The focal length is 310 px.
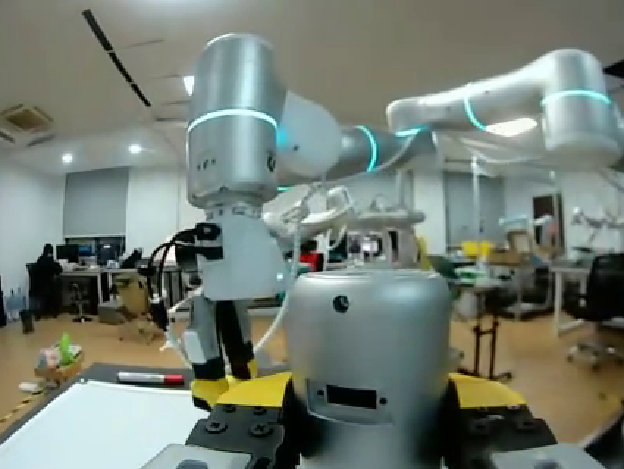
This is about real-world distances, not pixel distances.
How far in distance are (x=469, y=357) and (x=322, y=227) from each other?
69.60 inches

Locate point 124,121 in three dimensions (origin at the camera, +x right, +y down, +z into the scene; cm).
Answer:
(-252.0, -143.3, 332.5)

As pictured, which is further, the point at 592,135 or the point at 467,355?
the point at 467,355

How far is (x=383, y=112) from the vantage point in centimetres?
354.0

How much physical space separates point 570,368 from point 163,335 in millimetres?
4142

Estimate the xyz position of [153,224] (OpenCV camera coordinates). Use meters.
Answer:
(-2.624, -0.179, 4.637)

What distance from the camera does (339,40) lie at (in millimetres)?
2193

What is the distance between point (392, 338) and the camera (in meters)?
0.071

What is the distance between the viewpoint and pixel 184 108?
3271 mm

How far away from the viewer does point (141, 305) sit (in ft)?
10.163

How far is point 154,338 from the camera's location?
3196 mm

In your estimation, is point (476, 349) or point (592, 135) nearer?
point (592, 135)

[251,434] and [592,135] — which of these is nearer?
[251,434]

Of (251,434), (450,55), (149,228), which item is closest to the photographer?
(251,434)

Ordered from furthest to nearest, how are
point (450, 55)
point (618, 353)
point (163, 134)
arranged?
point (163, 134) → point (450, 55) → point (618, 353)

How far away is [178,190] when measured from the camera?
15.387 ft

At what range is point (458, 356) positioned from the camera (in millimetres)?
1805

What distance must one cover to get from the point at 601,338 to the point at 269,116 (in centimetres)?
331.2

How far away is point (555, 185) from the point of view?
13.681ft

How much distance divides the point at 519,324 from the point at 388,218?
2.436 metres

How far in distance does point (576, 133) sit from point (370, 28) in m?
2.227

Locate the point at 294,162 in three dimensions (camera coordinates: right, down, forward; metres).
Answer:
(-0.023, -0.088, 0.376)

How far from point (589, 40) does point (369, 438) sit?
2.962 metres
